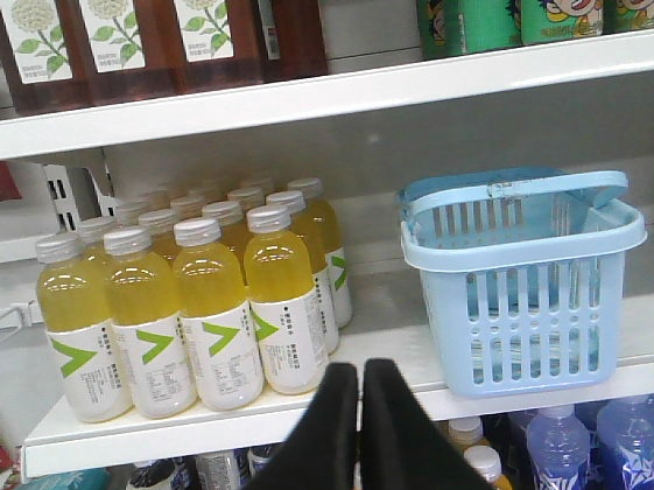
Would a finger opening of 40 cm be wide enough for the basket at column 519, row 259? Yes.
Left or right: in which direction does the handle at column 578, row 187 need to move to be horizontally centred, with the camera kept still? Left.
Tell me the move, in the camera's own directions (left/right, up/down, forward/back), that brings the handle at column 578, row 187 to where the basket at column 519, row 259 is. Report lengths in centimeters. 5 cm left, then 6 cm down, then 0 cm back.
